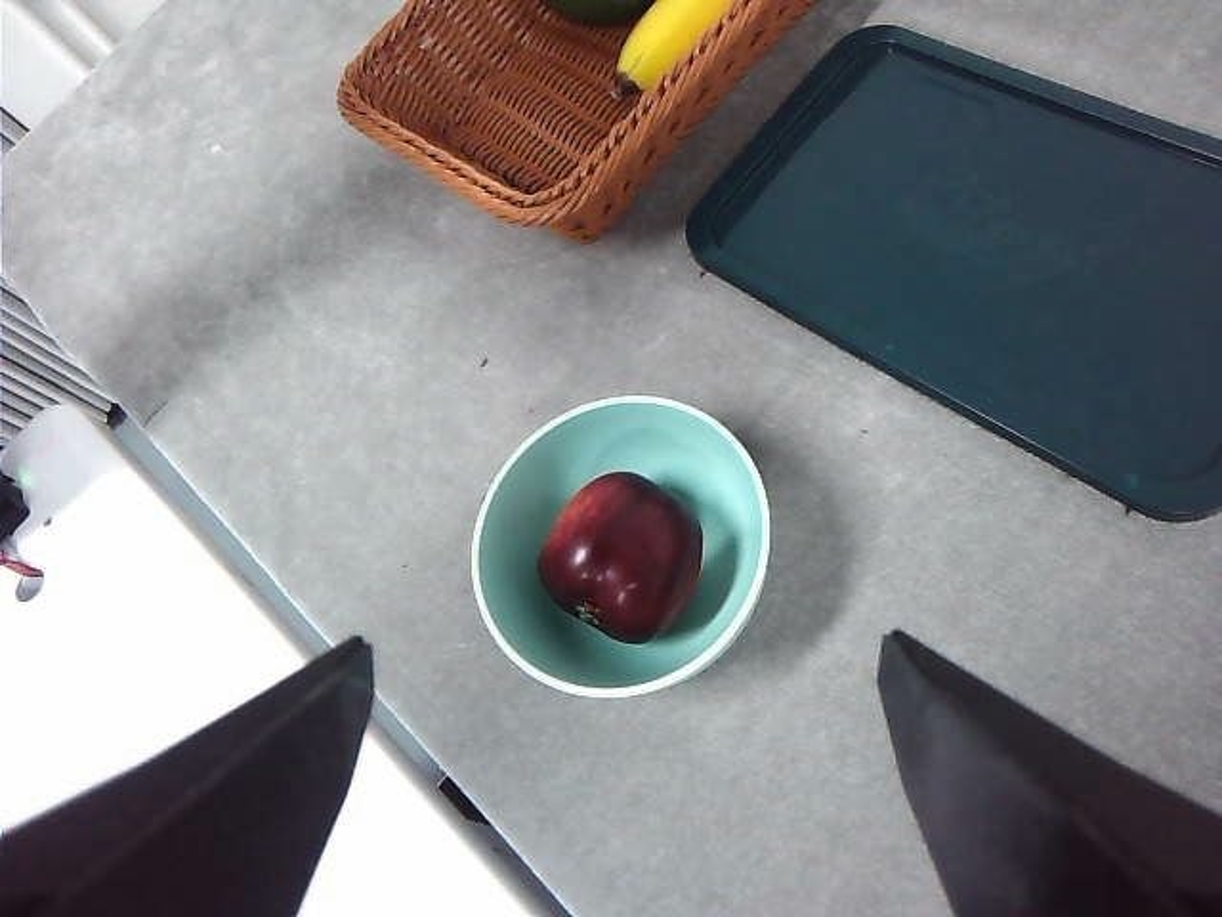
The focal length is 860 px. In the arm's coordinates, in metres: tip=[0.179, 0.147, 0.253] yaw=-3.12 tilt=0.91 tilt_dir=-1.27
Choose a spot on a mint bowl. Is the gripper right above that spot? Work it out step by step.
Mint bowl: pixel (736, 501)
Going straight down, the gripper lands at: (832, 820)
Gap right in the image ~ -0.022 m
Gap up in the image ~ 0.121 m
Image right, in the arm's axes = (cos(yaw), sin(yaw)) = (cos(-3.12), sin(-3.12)) = (-1.000, -0.022)
Image up, in the arm's axes = (-sin(yaw), cos(yaw)) = (0.022, -1.000)
Move = gap right * image right + gap up * image up = -0.022 * (-1.000, -0.022) + 0.121 * (0.022, -1.000) = (0.025, -0.121) m
Goal = tip + move = (0.179, 0.147) + (0.025, -0.121) = (0.204, 0.026) m
Length of the move = sqrt(0.025**2 + (-0.121)**2) = 0.124 m
Lined up (within 0.02 m)? 0.124 >= 0.02, so no
